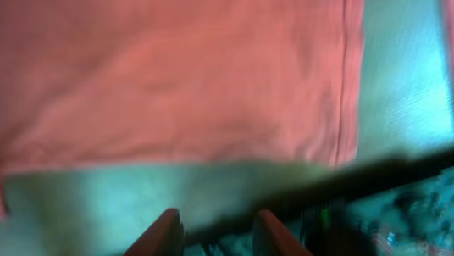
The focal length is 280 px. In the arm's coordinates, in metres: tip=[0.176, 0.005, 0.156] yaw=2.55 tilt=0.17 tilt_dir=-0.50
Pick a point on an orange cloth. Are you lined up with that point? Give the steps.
Orange cloth: at (119, 66)
Spot straight below the gripper: (249, 80)
Offset right in the image ≈ -0.125 m
Offset up in the image ≈ 0.008 m
Image right, in the arm's axes = (cos(yaw), sin(yaw)) = (cos(2.55), sin(2.55)) = (-0.830, 0.558)
Image up, in the arm's axes = (-sin(yaw), cos(yaw)) = (-0.558, -0.830)
Move = offset right · image right + offset up · image up = -0.125 · (-0.830, 0.558) + 0.008 · (-0.558, -0.830) = (0.099, -0.076) m
Target = tip + move = (0.176, 0.005) + (0.099, -0.076) = (0.275, -0.071) m
Distance to move = √(0.099² + (-0.076)²) = 0.125 m
Lined up (within 0.02 m)? 0.125 ≥ 0.02, so no
